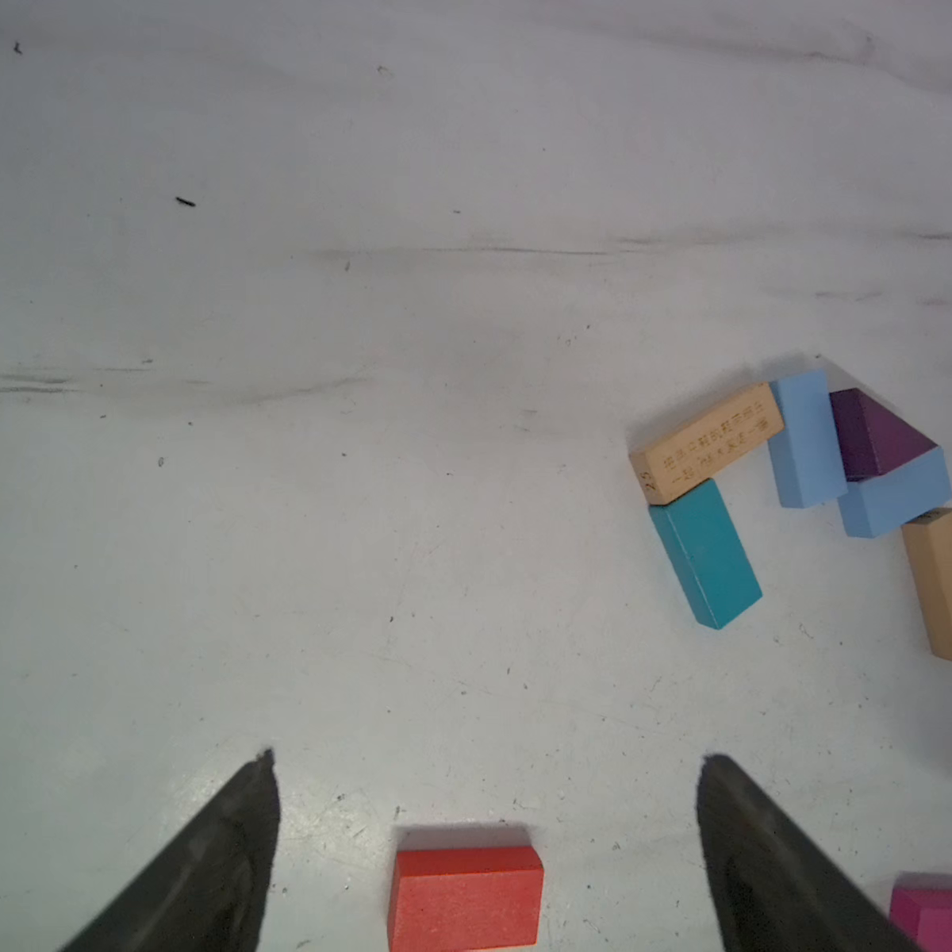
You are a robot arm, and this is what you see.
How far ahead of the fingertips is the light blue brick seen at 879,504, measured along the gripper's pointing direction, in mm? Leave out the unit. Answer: 151
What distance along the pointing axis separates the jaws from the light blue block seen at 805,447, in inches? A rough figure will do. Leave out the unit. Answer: 6
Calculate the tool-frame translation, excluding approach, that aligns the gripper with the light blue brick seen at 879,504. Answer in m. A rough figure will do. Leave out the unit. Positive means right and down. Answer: [0.19, 0.03]
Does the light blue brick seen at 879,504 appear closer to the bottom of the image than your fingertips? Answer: no
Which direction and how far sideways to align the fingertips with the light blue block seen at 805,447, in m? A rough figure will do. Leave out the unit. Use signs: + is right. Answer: 0.16
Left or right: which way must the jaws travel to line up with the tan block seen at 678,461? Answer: right
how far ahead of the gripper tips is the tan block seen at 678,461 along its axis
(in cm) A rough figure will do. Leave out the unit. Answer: 13
